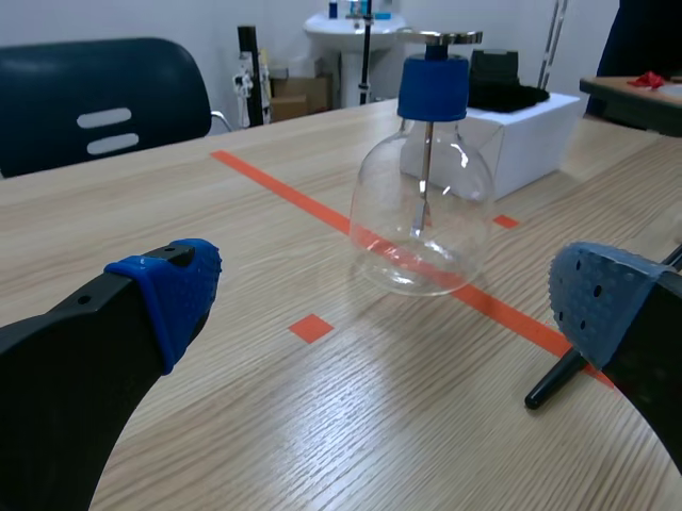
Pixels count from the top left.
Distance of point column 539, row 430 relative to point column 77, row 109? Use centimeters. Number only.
95.2
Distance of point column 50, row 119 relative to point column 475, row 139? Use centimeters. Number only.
80.3
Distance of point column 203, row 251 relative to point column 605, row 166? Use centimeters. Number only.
53.0
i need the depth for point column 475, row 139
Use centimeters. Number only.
37.7
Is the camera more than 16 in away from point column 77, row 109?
Yes.
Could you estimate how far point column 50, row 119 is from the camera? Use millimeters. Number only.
783
